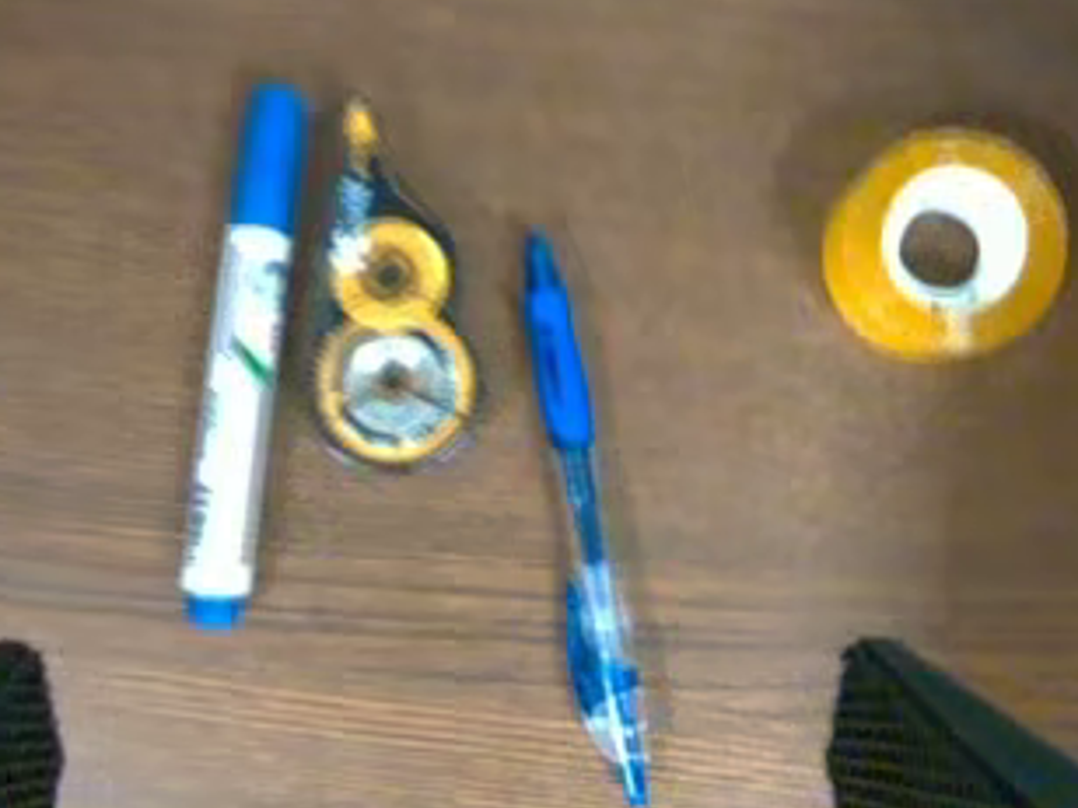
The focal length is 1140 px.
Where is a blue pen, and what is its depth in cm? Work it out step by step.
Position in the image: (600, 641)
Opposite edges: (527, 247), (628, 801)
Apparent size = √((628 - 527)² + (801 - 247)²) = 563 px
Actual size ≈ 14.2 cm
Distance from the camera = focal length · actual size / apparent size = 1140 · 14.2 / 563 = 28.8 cm
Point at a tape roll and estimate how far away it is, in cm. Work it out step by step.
Position in the image: (950, 306)
Opposite edges: (824, 244), (1065, 244)
Apparent size = 1065 - 824 = 241 px
Actual size ≈ 5.9 cm
Distance from the camera = focal length · actual size / apparent size = 1140 · 5.9 / 241 = 27.9 cm
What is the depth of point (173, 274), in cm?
31.2
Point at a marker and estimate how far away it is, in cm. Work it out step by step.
Position in the image: (271, 155)
Opposite edges: (211, 629), (275, 83)
Apparent size = √((275 - 211)² + (629 - 83)²) = 550 px
Actual size ≈ 14.2 cm
Distance from the camera = focal length · actual size / apparent size = 1140 · 14.2 / 550 = 29.4 cm
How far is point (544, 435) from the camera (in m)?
0.299
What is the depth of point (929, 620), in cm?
28.7
